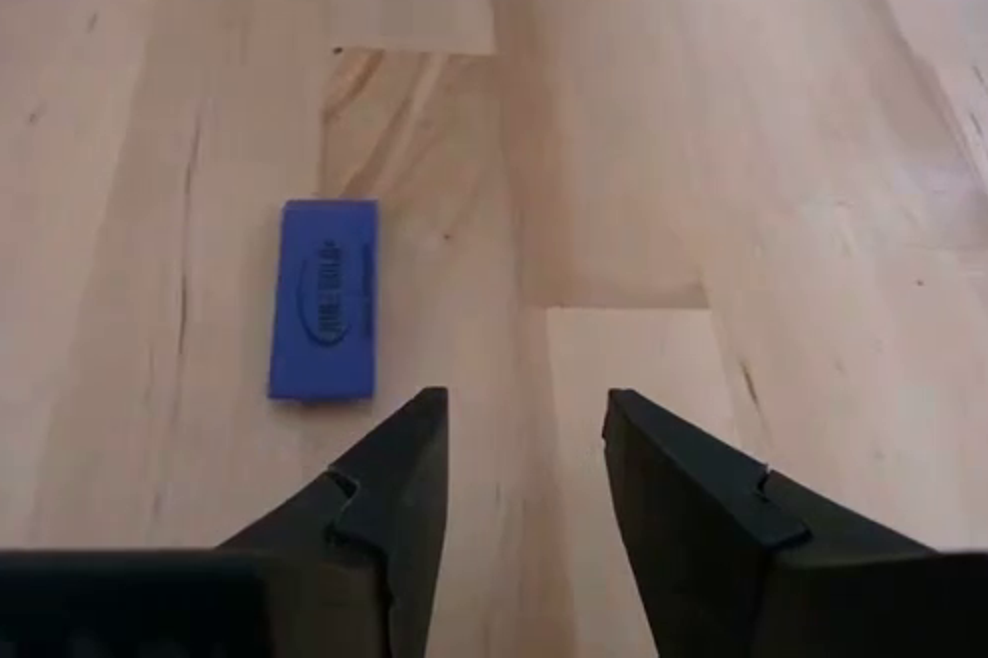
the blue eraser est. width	20 mm.
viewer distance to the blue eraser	134 mm.
